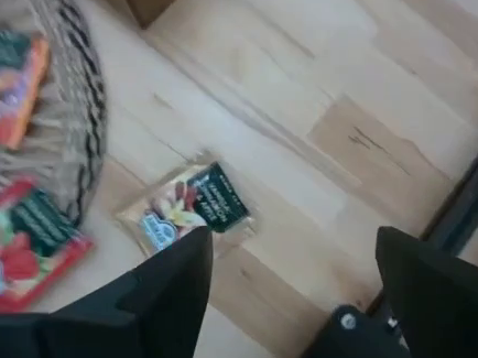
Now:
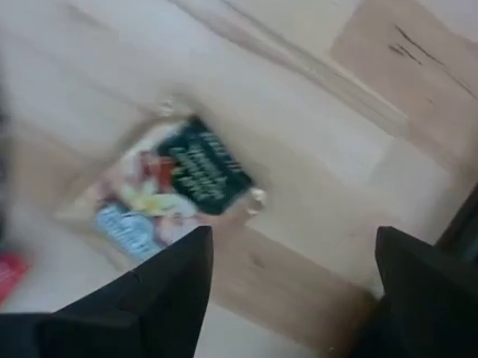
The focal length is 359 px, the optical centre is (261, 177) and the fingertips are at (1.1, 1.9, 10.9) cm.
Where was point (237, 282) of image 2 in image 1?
[230, 289]
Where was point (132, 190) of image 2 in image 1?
[168, 205]
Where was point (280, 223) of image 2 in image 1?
[266, 247]
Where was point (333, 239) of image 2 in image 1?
[301, 265]
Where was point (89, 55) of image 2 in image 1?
[160, 123]
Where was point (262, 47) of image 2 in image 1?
[265, 129]
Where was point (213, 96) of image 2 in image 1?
[230, 154]
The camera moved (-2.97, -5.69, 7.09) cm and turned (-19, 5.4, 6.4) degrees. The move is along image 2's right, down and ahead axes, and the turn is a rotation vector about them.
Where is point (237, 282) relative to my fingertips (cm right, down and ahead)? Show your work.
Match in image 1: (230, 289)
Lens distortion: small
With the camera's turn undone = (230, 289) rotated by (19, -5.4, -6.4) degrees = (203, 172)
Shift in y = 172 - 282 = -110 px
Pixels from centre = 172 - 177 = -5 px
Depth = (focal length * move down - pixels from centre * move ahead) / shift = (359 * (-5.69) - (-5) * 7.09) / (-110) = (-2042.71 - (-35.45)) / (-110) = -2007.26 / (-110) = 18.2 cm
Right of the camera = (x - centre x) * depth / focal length = (237 - 261) * 18.2 / 359 = -1.2 cm
Down from the camera = (y - centre y) * depth / focal length = (282 - 177) * 18.2 / 359 = 5.3 cm
Offset = (right, down, depth) - fingertips = (-1.2, 5.3, 18.2) - (1.1, 1.9, 10.9) = (-2.3, 3.4, 7.3) cm
Between the fingers? no
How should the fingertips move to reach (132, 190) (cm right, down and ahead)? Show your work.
Match in image 1: (168, 205)
Lens distortion: small
With the camera's turn undone = (168, 205) rotated by (19, -5.4, -6.4) degrees = (125, 96)
Shift in y = 96 - 190 = -94 px
Pixels from centre = 96 - 177 = -81 px
Depth = (focal length * move down - pixels from centre * move ahead) / shift = (359 * (-5.69) - (-81) * 7.09) / (-94) = (-2042.71 - (-574.29)) / (-94) = -1468.42 / (-94) = 15.6 cm
Right of the camera = (x - centre x) * depth / focal length = (132 - 261) * 15.6 / 359 = -5.6 cm
Down from the camera = (y - centre y) * depth / focal length = (190 - 177) * 15.6 / 359 = 0.6 cm
Offset = (right, down, depth) - fingertips = (-5.6, 0.6, 15.6) - (1.1, 1.9, 10.9) = (-6.7, -1.3, 4.7) cm
Between the fingers? no
